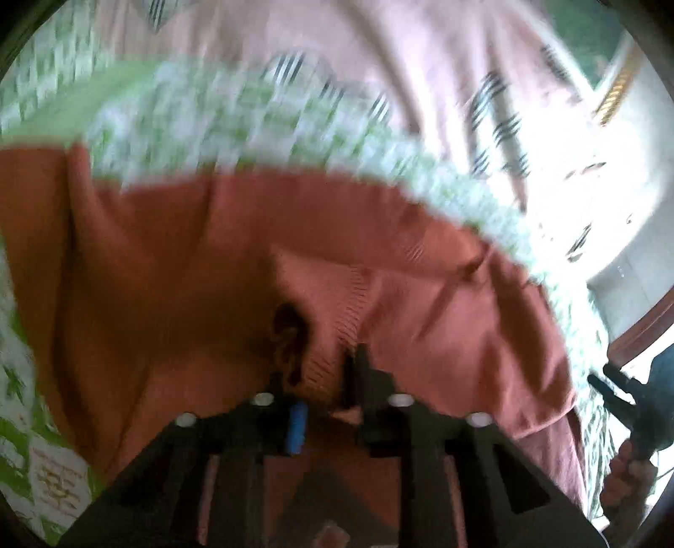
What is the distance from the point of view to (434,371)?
0.186 meters

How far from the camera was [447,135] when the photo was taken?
34.6cm

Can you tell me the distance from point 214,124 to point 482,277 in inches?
13.01

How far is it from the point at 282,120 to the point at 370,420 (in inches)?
10.57

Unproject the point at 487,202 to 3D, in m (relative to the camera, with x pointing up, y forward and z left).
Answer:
(0.139, 0.370, -0.265)

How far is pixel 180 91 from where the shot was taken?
0.617 ft

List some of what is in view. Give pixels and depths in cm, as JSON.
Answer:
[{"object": "green-and-white patterned cover", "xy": [261, 127], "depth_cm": 21.2}, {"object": "rust-orange garment", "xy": [202, 270], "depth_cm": 13.6}]

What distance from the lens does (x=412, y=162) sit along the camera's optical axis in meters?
0.303

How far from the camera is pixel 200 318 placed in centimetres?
12.8

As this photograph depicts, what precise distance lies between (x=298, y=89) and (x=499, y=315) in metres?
0.369

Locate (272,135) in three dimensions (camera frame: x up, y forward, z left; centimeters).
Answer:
(14.0, 21.3, 5.5)

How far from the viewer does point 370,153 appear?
26.8 cm

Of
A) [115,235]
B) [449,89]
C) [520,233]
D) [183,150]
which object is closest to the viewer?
[115,235]

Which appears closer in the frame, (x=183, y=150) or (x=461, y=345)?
(x=183, y=150)

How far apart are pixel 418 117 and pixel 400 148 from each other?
3.47 inches

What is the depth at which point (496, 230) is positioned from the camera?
33.7cm

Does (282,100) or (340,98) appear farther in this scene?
(340,98)

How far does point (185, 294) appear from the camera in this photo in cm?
12.8
